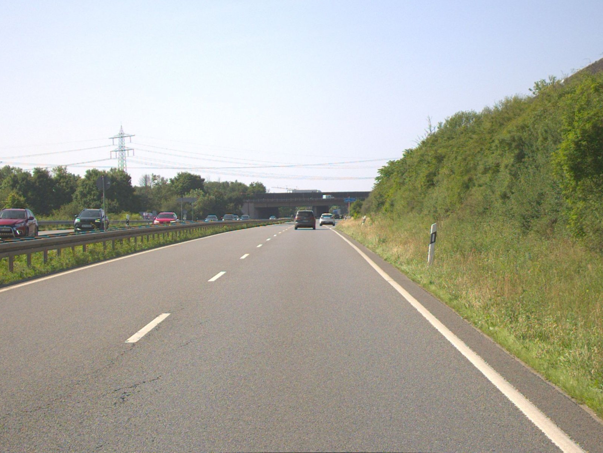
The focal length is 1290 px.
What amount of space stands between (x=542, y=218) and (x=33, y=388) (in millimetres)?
26349

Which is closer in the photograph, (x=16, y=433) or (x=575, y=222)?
(x=16, y=433)

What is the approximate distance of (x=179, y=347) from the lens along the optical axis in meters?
13.9

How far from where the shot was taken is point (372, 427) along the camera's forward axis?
28.8ft

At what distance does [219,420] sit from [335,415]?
87 cm

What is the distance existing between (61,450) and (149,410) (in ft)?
5.12

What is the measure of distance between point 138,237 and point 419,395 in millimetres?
38871

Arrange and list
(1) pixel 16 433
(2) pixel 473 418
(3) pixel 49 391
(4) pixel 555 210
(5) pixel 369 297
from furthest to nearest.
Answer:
(4) pixel 555 210 → (5) pixel 369 297 → (3) pixel 49 391 → (2) pixel 473 418 → (1) pixel 16 433

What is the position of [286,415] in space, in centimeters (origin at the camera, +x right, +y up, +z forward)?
(-11, -136, 939)

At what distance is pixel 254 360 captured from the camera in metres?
12.7

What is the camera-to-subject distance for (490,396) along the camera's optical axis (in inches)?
402

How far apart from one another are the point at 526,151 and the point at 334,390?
101ft

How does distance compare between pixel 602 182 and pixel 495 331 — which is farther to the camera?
pixel 602 182

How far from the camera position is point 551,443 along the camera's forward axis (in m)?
8.22

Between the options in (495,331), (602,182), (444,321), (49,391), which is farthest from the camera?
(602,182)

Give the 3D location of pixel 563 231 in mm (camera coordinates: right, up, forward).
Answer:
(6767, -124, 33195)

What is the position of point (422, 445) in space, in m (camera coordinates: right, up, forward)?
(0.77, -1.38, 8.19)

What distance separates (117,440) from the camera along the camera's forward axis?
835 centimetres

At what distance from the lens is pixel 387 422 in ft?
30.0

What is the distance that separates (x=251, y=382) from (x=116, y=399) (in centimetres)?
146

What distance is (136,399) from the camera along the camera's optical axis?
33.5 feet

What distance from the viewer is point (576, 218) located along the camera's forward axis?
96.7 feet

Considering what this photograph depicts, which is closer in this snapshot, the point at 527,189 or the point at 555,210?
the point at 555,210
